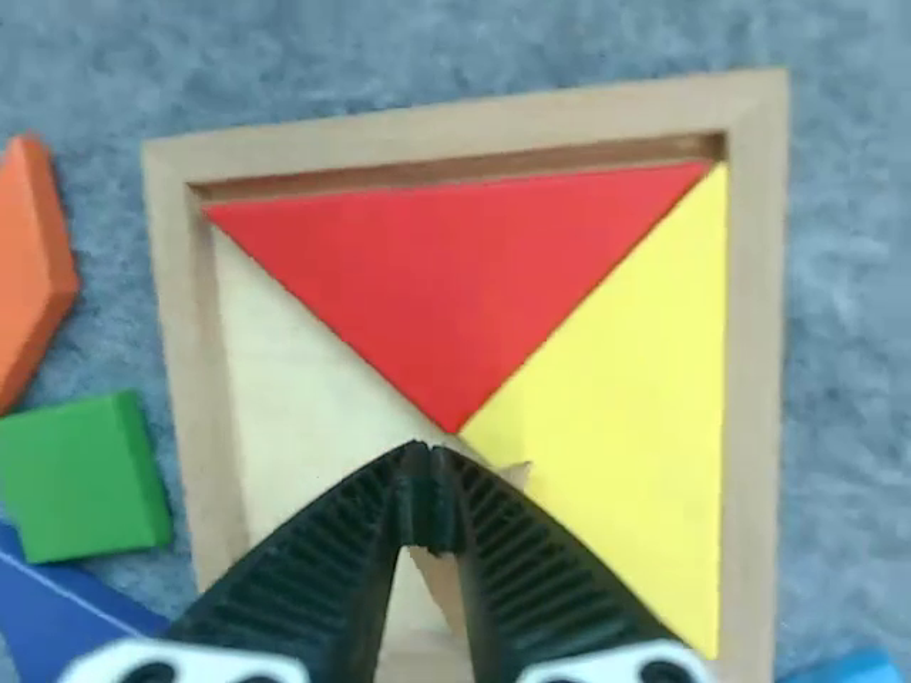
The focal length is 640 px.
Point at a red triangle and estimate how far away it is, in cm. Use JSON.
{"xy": [444, 281], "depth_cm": 11.9}
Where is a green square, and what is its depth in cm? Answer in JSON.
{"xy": [80, 484], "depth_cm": 14.2}
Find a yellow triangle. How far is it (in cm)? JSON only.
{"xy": [612, 411], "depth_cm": 11.7}
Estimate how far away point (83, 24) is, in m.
0.135
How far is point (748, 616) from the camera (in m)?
0.119
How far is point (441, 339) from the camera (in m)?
0.121
